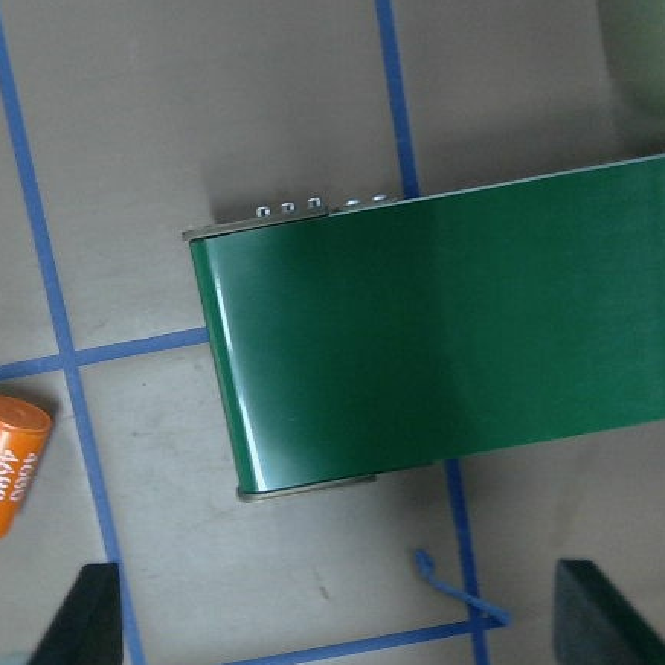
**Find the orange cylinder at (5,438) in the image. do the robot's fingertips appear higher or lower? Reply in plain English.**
The robot's fingertips are lower in the image.

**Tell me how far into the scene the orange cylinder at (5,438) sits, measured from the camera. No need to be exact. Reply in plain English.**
The distance from the camera to the orange cylinder at (5,438) is 0.43 meters.

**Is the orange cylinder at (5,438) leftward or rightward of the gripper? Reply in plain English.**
To line up with the orange cylinder at (5,438), the gripper must shift left.

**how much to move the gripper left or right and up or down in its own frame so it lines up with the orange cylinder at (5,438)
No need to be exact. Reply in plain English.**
The in-plane displacement from the gripper axis to the orange cylinder at (5,438) amounts to 0.18 meters left and 0.04 meters down.

